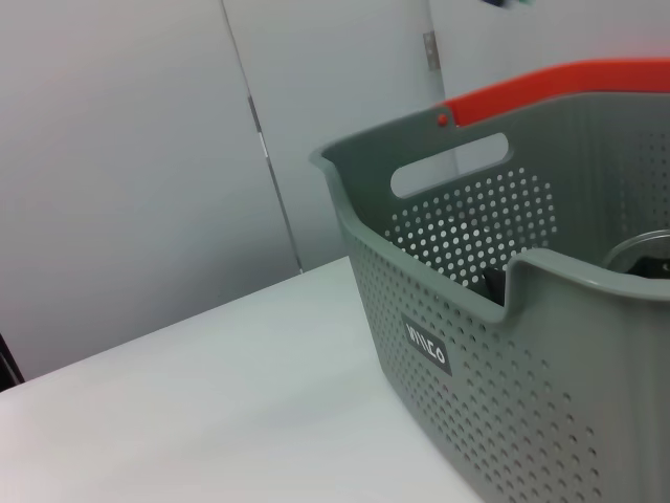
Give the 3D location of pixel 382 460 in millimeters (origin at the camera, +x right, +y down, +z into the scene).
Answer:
(28, 140, 435)

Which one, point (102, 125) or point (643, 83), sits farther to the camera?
point (102, 125)

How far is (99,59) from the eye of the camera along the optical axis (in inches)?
28.19

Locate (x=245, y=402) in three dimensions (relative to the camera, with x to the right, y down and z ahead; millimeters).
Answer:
(-82, 127, 545)

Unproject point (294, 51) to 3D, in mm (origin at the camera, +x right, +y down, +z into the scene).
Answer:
(-56, -244, 763)

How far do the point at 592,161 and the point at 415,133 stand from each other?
6.10 inches

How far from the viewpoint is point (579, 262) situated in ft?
0.678

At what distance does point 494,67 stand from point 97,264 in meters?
0.522

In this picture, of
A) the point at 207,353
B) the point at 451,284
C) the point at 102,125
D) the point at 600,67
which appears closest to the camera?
the point at 451,284

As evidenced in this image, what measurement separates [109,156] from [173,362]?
10.54 inches

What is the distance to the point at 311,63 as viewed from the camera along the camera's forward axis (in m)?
0.771

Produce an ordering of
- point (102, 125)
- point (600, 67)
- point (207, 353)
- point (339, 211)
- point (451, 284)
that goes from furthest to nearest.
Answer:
point (102, 125)
point (207, 353)
point (600, 67)
point (339, 211)
point (451, 284)

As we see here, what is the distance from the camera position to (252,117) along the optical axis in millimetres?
777

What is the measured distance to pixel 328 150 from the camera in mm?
468

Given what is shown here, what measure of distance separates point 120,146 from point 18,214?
0.146 meters

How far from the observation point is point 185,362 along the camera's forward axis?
64.0 cm

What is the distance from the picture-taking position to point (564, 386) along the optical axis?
242mm

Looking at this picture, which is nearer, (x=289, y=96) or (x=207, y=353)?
(x=207, y=353)

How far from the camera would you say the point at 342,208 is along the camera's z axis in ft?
1.369

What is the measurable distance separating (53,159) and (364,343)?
1.418 ft

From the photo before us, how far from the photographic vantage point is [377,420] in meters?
0.477

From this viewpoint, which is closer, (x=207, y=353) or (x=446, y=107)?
(x=446, y=107)

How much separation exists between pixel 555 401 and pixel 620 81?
32.7 centimetres
